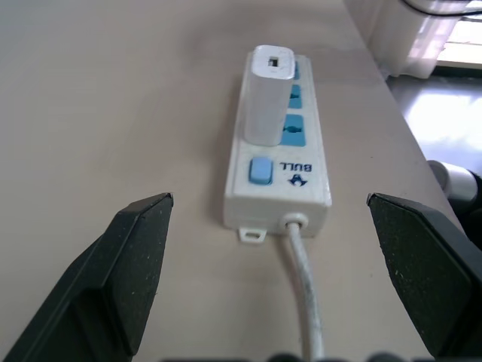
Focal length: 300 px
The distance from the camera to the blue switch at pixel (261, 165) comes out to 15.1 centimetres.
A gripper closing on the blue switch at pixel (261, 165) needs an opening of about 1.1 centimetres.
